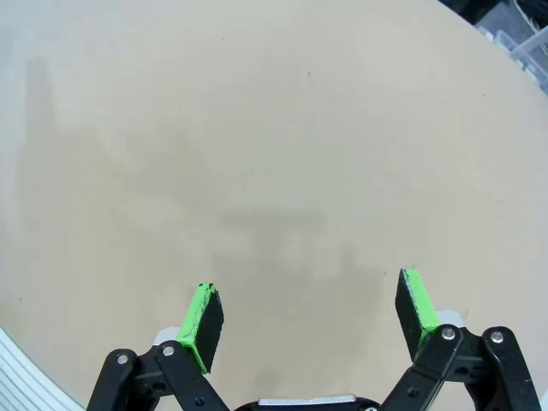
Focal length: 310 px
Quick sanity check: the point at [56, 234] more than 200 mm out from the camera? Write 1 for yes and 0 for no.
1
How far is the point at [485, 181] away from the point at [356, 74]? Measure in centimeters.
Approx. 16.7 cm.
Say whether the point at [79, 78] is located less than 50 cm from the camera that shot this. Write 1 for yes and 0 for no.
1
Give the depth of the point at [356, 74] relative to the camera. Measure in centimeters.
Approx. 27.8 cm.
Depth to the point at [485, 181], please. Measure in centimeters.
Approx. 25.7 cm.
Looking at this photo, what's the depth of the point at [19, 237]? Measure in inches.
Approx. 10.7 in.
